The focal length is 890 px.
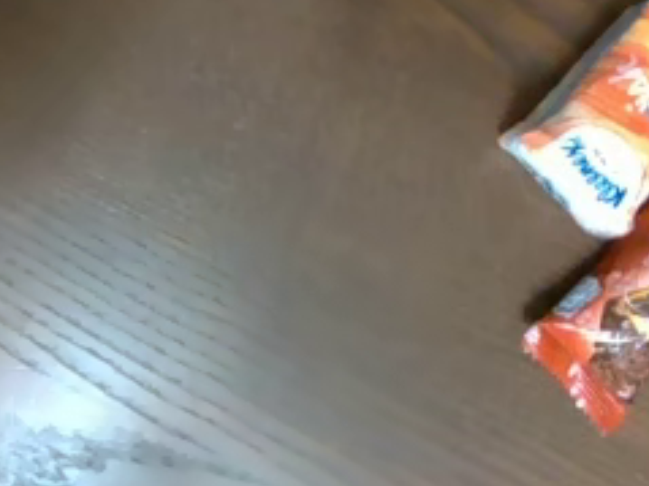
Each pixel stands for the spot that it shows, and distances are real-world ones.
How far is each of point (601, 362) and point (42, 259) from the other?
21.0 cm

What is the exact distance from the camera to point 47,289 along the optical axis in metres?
0.33

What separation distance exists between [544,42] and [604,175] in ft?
0.20

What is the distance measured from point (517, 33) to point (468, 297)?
0.331ft

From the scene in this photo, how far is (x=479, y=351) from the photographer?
1.125 ft

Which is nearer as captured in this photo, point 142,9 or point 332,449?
point 142,9

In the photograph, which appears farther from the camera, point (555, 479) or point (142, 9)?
point (555, 479)

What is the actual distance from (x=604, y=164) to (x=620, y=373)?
0.262 feet

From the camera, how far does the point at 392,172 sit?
333mm

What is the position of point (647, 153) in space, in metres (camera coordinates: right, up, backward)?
(0.108, 0.030, -0.301)

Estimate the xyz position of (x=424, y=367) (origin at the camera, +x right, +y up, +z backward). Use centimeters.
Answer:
(3.8, -4.7, -34.2)

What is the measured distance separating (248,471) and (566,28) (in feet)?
0.68

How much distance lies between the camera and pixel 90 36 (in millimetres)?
321

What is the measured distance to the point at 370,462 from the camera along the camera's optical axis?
345 millimetres

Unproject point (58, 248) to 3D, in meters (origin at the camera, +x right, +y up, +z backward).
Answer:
(-0.101, -0.002, -0.329)

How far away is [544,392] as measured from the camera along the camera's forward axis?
346mm

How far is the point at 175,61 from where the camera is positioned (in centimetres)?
32.4

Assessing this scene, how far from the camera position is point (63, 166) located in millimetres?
326

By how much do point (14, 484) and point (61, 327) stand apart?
0.06 meters

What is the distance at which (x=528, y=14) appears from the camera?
329 mm
